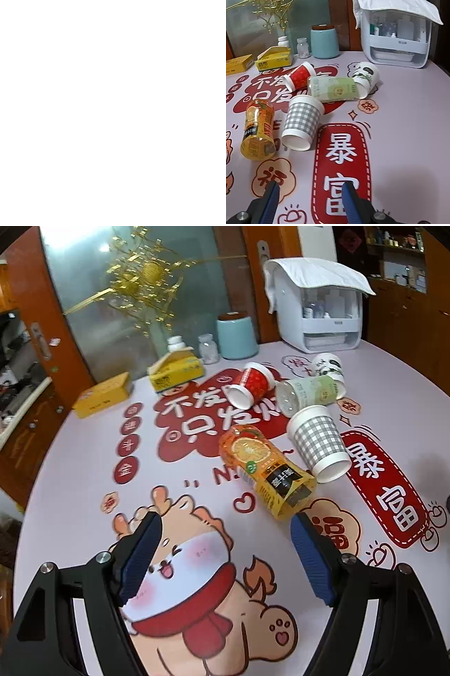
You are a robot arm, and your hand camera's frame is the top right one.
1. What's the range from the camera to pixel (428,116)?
14.4 inches, roughly.
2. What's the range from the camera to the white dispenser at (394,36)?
19.7 inches, roughly.
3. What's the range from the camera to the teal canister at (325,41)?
22.7 inches, roughly.
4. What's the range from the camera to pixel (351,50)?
28.8 inches, roughly.
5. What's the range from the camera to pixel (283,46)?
22.4 inches, roughly.
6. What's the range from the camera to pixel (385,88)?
17.8 inches, roughly.
